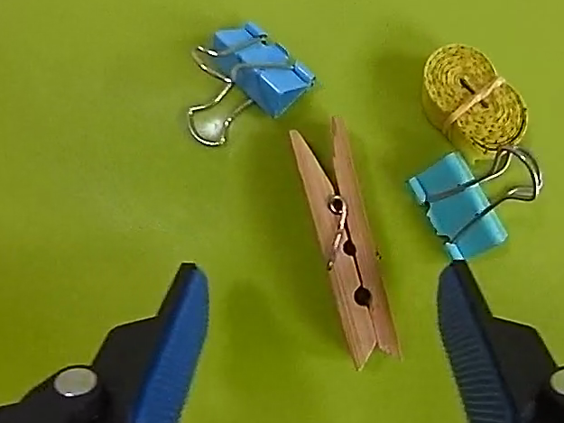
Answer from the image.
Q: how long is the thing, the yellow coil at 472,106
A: Approx. 2.9 cm
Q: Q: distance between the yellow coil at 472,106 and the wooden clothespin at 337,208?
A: Approx. 4.1 cm
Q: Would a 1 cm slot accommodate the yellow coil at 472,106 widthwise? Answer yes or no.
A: No
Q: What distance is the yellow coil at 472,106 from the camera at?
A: Approx. 13.0 cm
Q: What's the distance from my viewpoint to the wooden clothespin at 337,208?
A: Approx. 13.0 cm
